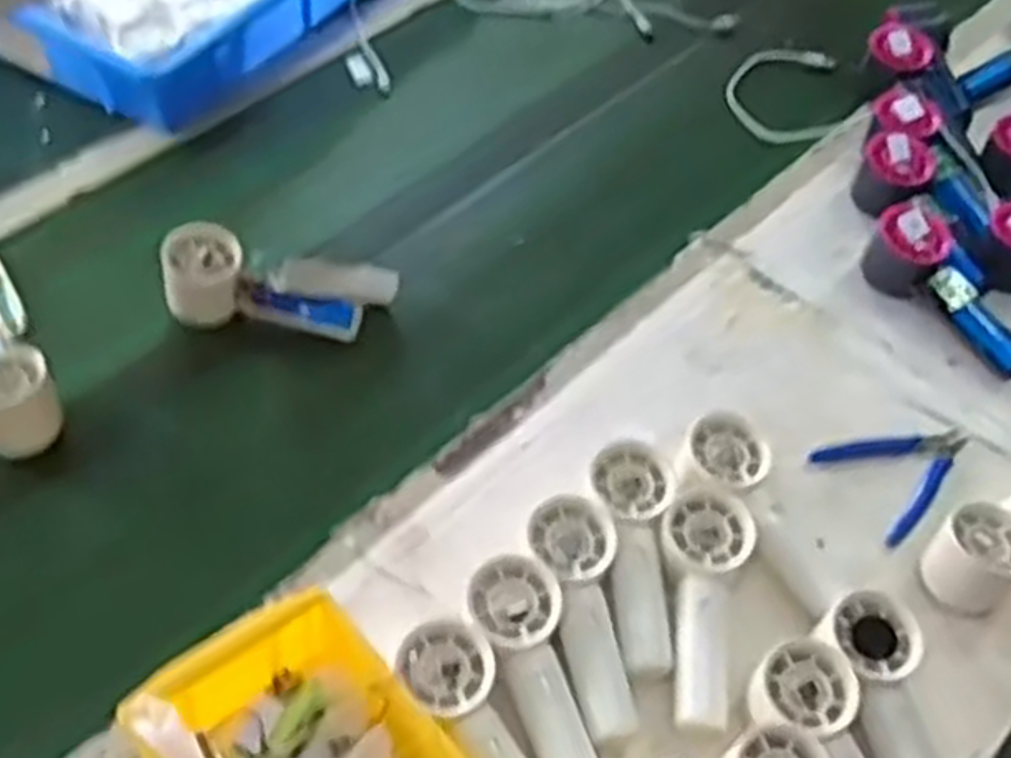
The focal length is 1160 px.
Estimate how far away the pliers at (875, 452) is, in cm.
83.1
